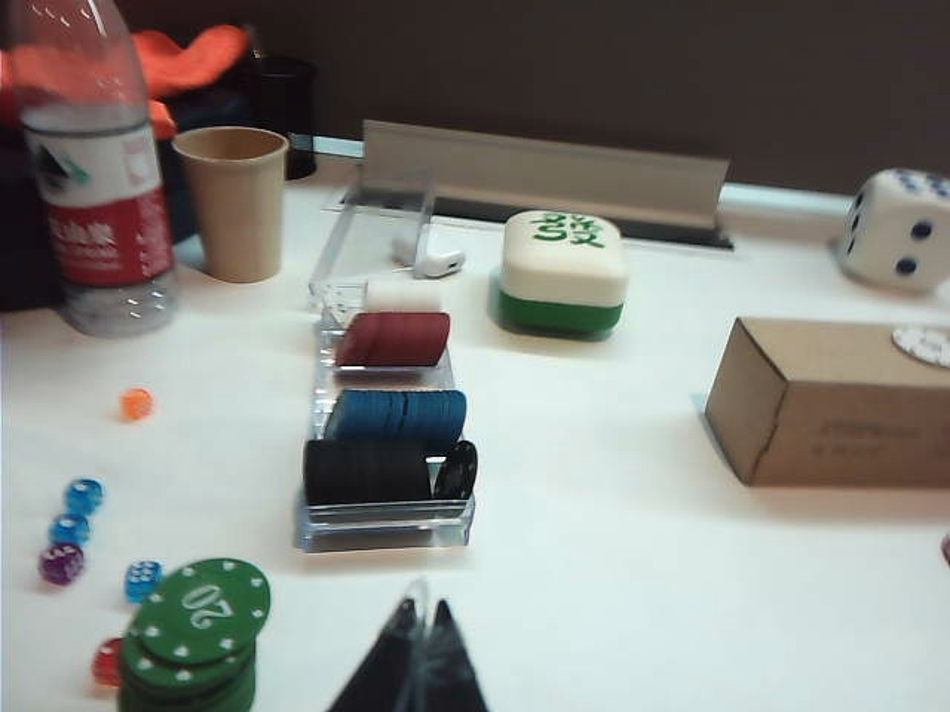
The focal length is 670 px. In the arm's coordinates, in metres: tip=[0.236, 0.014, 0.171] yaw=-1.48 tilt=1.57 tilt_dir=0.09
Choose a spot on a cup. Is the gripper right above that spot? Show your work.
Cup: pixel (236, 200)
Going straight down, the gripper lands: below the image
Gap right in the image ≈ -0.157 m
Gap up in the image ≈ 0.375 m
Image right, in the arm's axes = (cos(yaw), sin(yaw)) = (cos(-1.48), sin(-1.48)) = (0.091, -0.996)
Image up, in the arm's axes = (-sin(yaw), cos(yaw)) = (0.996, 0.091)
Move = gap right · image right + gap up · image up = -0.157 · (0.091, -0.996) + 0.375 · (0.996, 0.091) = (0.359, 0.190) m
Goal = tip + move = (0.236, 0.014) + (0.359, 0.190) = (0.595, 0.204) m
Distance to move = √(0.359² + 0.190²) = 0.406 m
Lined up (within 0.02 m)? 0.406 ≥ 0.02, so no
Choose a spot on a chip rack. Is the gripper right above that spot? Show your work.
Chip rack: pixel (388, 444)
Going straight down, the gripper lands: below the image
Gap right in the image ≈ -0.029 m
Gap up in the image ≈ 0.176 m
Image right, in the arm's axes = (cos(yaw), sin(yaw)) = (cos(-1.48), sin(-1.48)) = (0.091, -0.996)
Image up, in the arm's axes = (-sin(yaw), cos(yaw)) = (0.996, 0.091)
Move = gap right · image right + gap up · image up = -0.029 · (0.091, -0.996) + 0.176 · (0.996, 0.091) = (0.173, 0.045) m
Goal = tip + move = (0.236, 0.014) + (0.173, 0.045) = (0.409, 0.059) m
Distance to move = √(0.173² + 0.045²) = 0.179 m
Lined up (within 0.02 m)? 0.179 ≥ 0.02, so no
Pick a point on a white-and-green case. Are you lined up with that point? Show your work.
White-and-green case: pixel (561, 272)
Going straight down, the gripper lands: below the image
Gap right in the image ≈ 0.059 m
Gap up in the image ≈ 0.341 m
Image right, in the arm's axes = (cos(yaw), sin(yaw)) = (cos(-1.48), sin(-1.48)) = (0.091, -0.996)
Image up, in the arm's axes = (-sin(yaw), cos(yaw)) = (0.996, 0.091)
Move = gap right · image right + gap up · image up = 0.059 · (0.091, -0.996) + 0.341 · (0.996, 0.091) = (0.345, -0.028) m
Goal = tip + move = (0.236, 0.014) + (0.345, -0.028) = (0.581, -0.014) m
Distance to move = √(0.345² + (-0.028)²) = 0.346 m
Lined up (within 0.02 m)? 0.346 ≥ 0.02, so no
